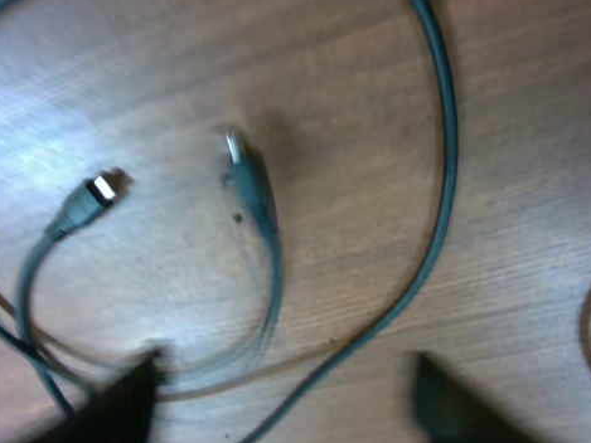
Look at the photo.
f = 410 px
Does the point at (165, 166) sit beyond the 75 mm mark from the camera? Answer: yes
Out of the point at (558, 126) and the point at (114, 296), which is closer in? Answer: point at (558, 126)
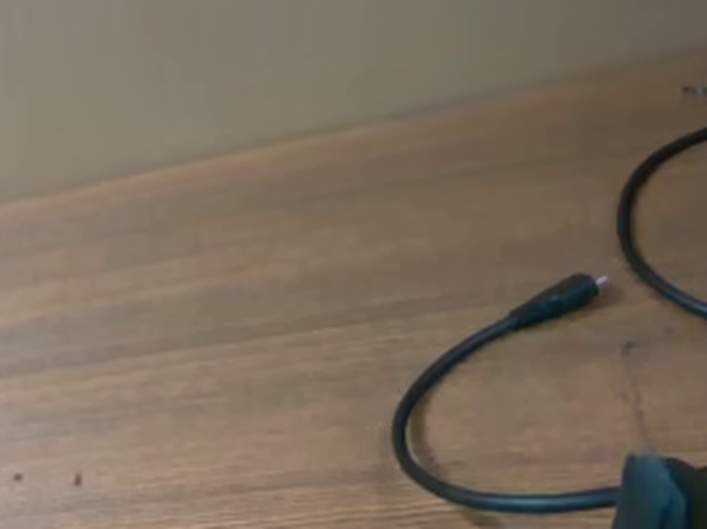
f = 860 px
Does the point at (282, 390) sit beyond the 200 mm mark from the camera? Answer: yes
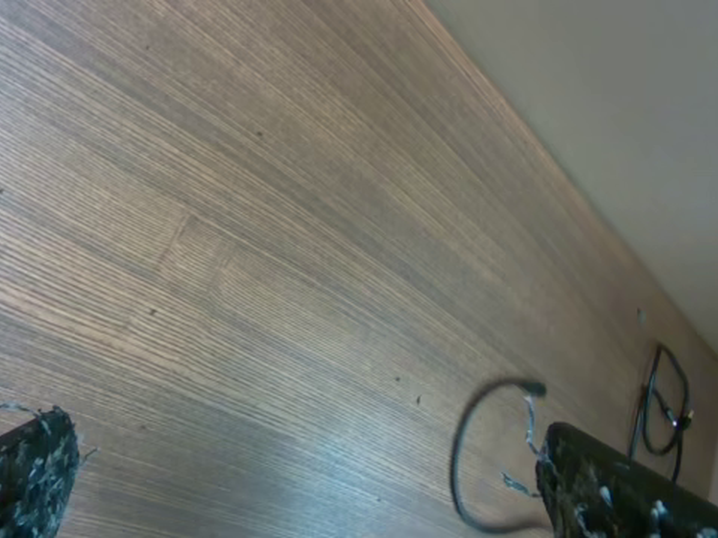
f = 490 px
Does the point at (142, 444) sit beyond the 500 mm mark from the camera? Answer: no
